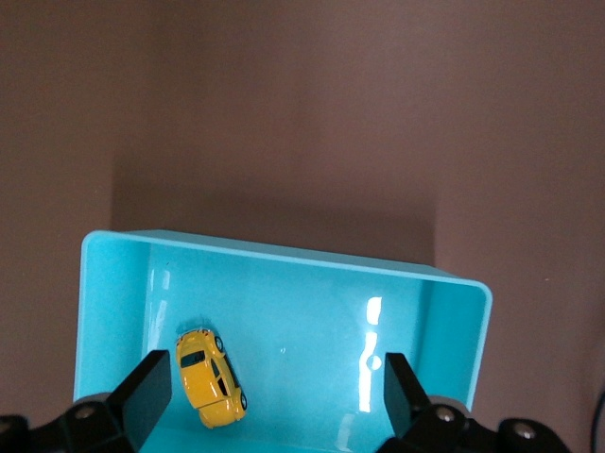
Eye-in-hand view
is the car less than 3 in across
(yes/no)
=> yes
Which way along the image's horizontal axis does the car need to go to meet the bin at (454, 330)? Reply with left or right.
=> right
